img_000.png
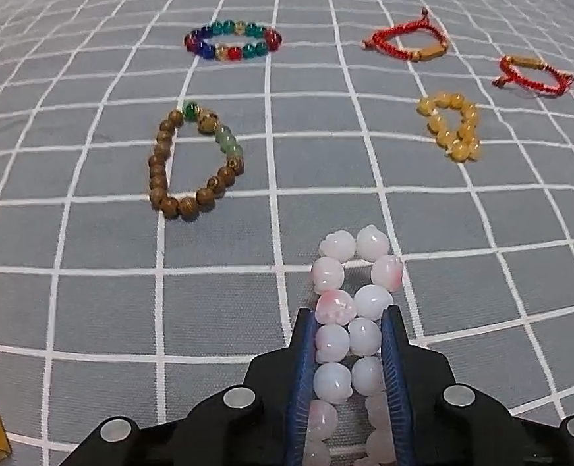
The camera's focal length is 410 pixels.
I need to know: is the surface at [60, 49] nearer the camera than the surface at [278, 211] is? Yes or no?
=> no
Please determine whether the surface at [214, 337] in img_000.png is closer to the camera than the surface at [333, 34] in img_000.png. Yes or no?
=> yes
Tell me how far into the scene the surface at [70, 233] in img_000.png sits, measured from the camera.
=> around 16.7 cm
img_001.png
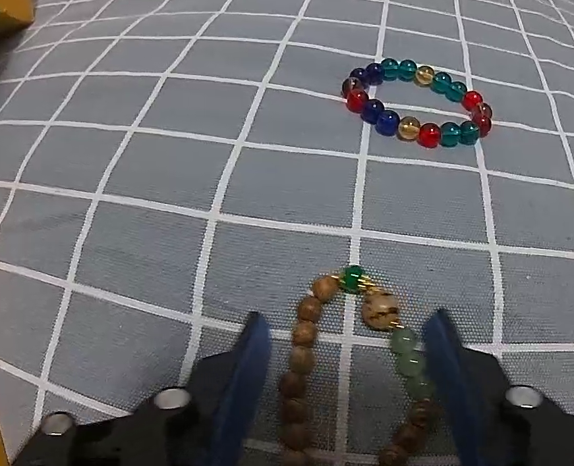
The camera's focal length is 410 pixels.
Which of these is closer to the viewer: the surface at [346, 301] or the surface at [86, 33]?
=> the surface at [346, 301]
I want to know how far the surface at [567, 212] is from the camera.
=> around 13.8 cm
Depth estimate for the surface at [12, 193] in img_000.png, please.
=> around 17.8 cm
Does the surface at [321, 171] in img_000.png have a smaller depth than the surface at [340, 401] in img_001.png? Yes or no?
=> no
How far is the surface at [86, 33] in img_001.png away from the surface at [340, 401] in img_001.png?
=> around 25.7 cm
